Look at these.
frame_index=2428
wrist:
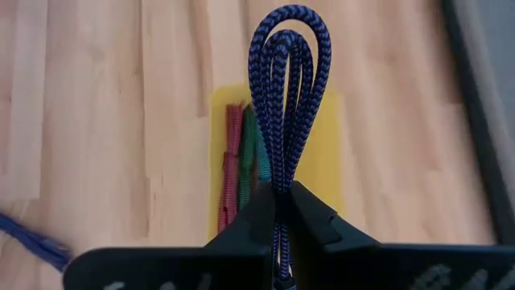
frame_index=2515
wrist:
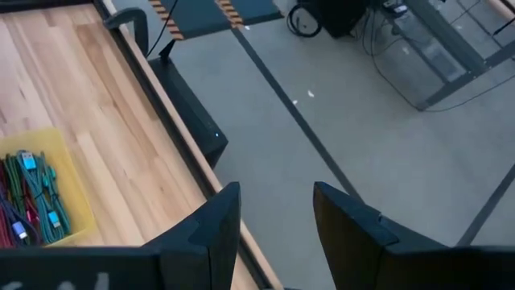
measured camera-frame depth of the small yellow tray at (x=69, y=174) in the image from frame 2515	0.465m.
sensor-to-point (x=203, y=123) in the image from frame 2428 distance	0.329m.
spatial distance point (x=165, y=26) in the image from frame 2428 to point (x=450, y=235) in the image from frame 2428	0.438m.
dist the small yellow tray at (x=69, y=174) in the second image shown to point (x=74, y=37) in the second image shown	0.323m.
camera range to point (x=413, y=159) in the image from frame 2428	0.309m.
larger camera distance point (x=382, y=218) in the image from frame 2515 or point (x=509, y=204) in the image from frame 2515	Point (x=509, y=204) in the image from frame 2515.
